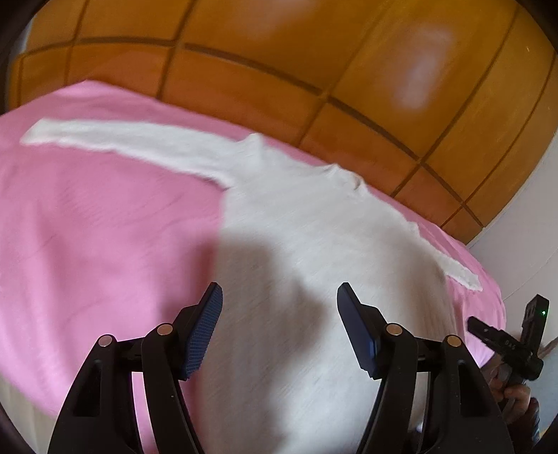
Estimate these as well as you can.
(1) Estimate the real-world distance between the spot at x=371, y=237 and the spot at x=163, y=346. Measure in m. Digits only.
Solution: 0.356
(2) Estimate the real-world distance between the spot at x=254, y=146 and the spot at x=230, y=377. Measure in m. Digits only.
Solution: 0.324
(3) Estimate the real-world distance between the spot at x=288, y=138 and the spot at x=159, y=303. Measure in m. Digits only.
Solution: 0.466
(4) Who's closer to the camera, the spot at x=230, y=377 or the spot at x=163, y=346?
Solution: spot at x=163, y=346
(5) Tell me the distance from the viewpoint to the spot at x=258, y=243. Measure in m. Digits only.
Solution: 0.242
(6) How far away from the viewer does the spot at x=288, y=138 sit (m)? Digits only.
Solution: 0.506
